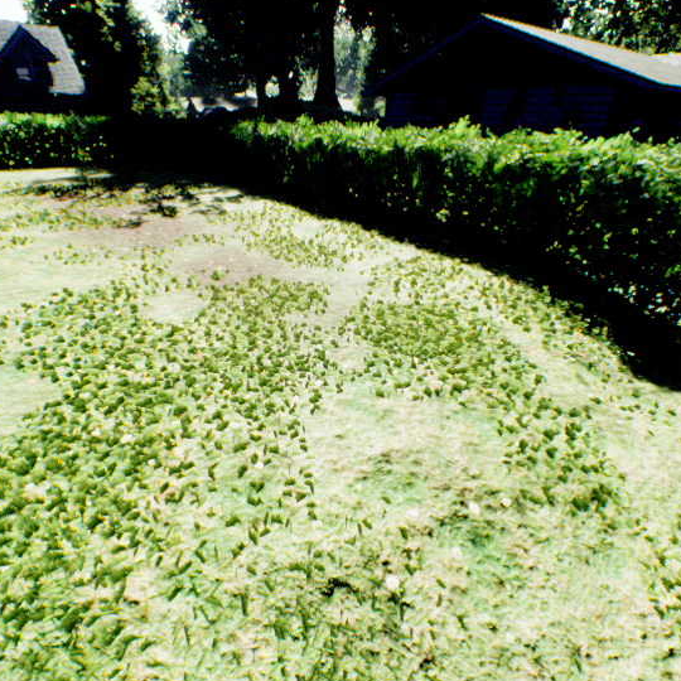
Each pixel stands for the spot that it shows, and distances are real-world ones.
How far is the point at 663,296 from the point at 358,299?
511cm

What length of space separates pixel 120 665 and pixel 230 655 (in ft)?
2.01

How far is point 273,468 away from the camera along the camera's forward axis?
3.51m

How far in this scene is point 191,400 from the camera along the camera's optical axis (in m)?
4.24

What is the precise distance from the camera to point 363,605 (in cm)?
274

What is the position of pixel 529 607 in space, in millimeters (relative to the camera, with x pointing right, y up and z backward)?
(1463, -2080, -3118)

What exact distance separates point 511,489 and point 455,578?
108 centimetres

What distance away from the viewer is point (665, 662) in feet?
10.0

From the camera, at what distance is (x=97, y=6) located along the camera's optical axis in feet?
173

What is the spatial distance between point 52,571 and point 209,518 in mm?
1034

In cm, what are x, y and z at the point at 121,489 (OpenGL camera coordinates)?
(-171, -117, -304)

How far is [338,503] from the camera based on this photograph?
3281 mm

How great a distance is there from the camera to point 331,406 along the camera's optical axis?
14.1ft

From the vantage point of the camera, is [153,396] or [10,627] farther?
[153,396]

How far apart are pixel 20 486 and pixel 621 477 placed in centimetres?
570

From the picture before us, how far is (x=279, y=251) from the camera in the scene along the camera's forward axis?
29.7 ft

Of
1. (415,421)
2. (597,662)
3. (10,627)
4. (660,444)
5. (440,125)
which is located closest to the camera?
(10,627)

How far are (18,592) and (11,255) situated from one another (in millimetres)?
8804

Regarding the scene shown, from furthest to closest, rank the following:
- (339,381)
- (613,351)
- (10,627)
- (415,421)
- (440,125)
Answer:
(440,125)
(613,351)
(339,381)
(415,421)
(10,627)

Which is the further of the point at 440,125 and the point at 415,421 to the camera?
the point at 440,125

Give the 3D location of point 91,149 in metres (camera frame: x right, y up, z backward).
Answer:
(-14.88, 11.35, -23.97)

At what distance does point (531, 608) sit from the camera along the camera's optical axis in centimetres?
312

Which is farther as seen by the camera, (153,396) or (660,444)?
(660,444)
